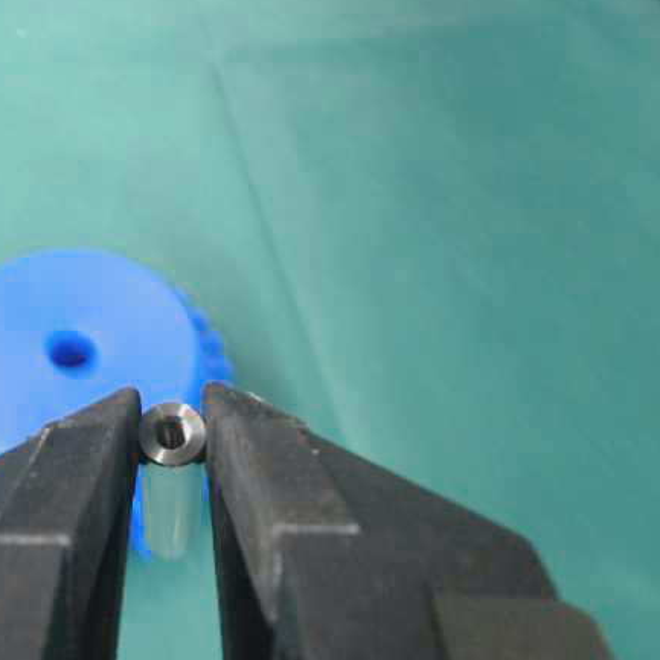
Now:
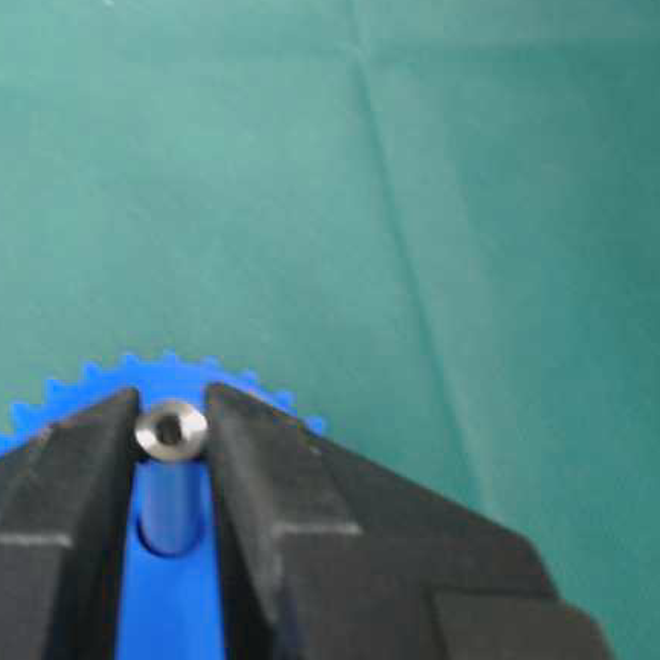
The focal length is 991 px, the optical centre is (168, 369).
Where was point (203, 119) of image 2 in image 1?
[98, 111]
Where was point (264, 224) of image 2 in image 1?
[148, 179]
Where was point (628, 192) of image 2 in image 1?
[421, 133]
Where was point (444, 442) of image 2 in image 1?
[287, 313]
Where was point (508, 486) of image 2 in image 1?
[335, 338]
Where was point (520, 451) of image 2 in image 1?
[343, 314]
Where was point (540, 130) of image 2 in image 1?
[353, 96]
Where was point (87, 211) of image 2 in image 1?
[15, 180]
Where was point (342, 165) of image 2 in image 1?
[204, 133]
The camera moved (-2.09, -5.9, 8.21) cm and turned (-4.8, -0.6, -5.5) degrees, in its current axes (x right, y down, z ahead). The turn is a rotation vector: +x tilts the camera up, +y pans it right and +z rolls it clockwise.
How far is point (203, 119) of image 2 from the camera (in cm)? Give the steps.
Match in image 1: (98, 111)
Lens distortion: small
Without the rotation = (98, 111) rotated by (4.8, 0.6, 5.5) degrees = (136, 15)
Disparity in y = 15 - 119 = -104 px
Pixels from centre = 15 - 369 = -354 px
Depth = (focal length * move down - pixels from centre * move ahead) / disparity = (991 * (-5.9) - (-354) * 8.21) / (-104) = (-5846.9 - (-2906.34)) / (-104) = -2940.56 / (-104) = 28.3 cm
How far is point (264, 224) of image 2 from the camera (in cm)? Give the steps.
Match in image 1: (148, 179)
Lens distortion: small
Without the rotation = (148, 179) rotated by (4.8, 0.6, 5.5) degrees = (181, 91)
Disparity in y = 91 - 224 = -133 px
Pixels from centre = 91 - 369 = -278 px
Depth = (focal length * move down - pixels from centre * move ahead) / disparity = (991 * (-5.9) - (-278) * 8.21) / (-133) = (-5846.9 - (-2282.38)) / (-133) = -3564.52 / (-133) = 26.8 cm
